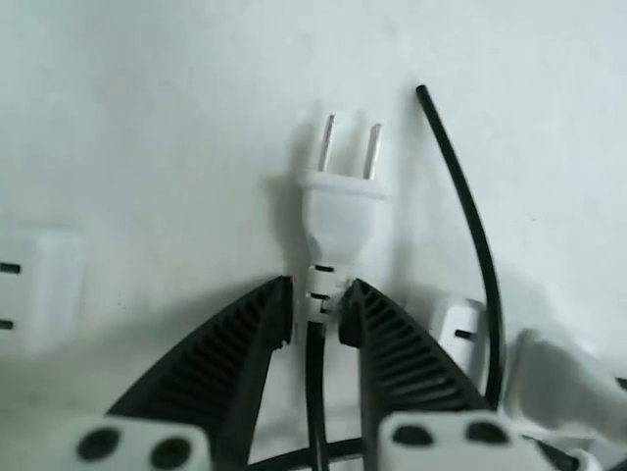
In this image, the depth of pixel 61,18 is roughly 4.3 inches.
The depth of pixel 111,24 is 4.4 inches.
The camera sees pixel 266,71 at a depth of 4.6 inches.
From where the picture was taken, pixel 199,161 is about 4.5 inches away.
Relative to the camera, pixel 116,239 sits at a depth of 4.5 inches.
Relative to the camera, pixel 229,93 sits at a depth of 4.5 inches.
